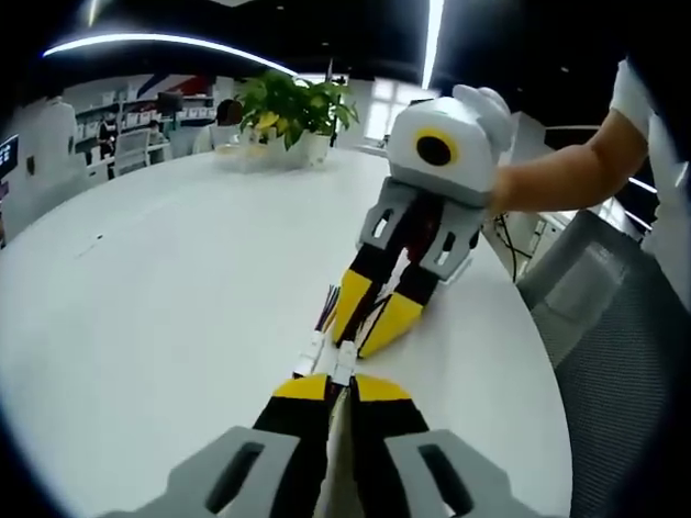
**Find a connector and give the pixel. (Use "n/a" if it's out of view.)**
x=346, y=360

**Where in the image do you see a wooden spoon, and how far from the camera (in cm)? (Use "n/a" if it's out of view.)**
n/a

